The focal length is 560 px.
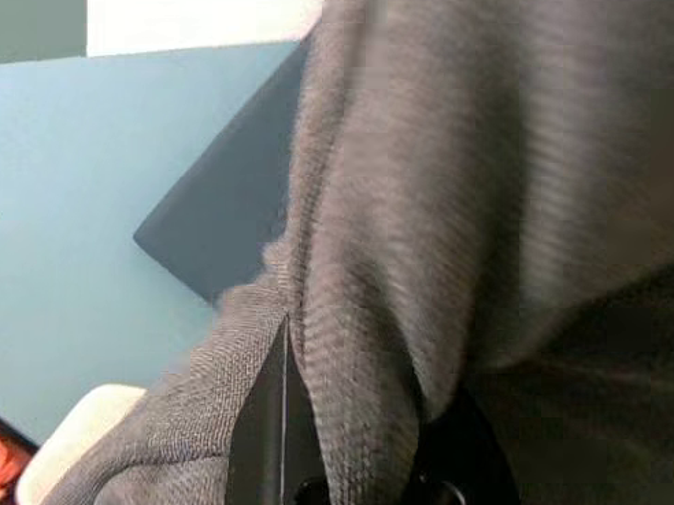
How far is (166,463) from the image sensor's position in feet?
0.336

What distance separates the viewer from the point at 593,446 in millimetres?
94

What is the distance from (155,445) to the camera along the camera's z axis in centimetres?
10.4

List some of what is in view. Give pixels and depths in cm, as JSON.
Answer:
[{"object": "grey fabric", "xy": [506, 186], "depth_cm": 6.2}]

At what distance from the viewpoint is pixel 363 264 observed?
0.063m

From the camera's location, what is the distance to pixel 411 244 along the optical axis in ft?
0.200

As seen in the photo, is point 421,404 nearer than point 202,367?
Yes

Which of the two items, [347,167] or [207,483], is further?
[207,483]

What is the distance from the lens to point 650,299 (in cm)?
7.9

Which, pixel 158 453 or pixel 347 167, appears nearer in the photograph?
pixel 347 167

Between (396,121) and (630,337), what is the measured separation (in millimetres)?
50

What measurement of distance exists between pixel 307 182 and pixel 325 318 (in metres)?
0.016

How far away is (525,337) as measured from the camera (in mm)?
74

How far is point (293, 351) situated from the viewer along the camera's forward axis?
0.072m

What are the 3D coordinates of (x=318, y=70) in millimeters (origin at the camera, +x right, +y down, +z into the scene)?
(-2, -22, 67)

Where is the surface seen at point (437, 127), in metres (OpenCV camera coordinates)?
(0.011, -0.013, 0.060)

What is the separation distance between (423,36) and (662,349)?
0.058 m

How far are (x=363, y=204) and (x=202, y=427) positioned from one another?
60 mm
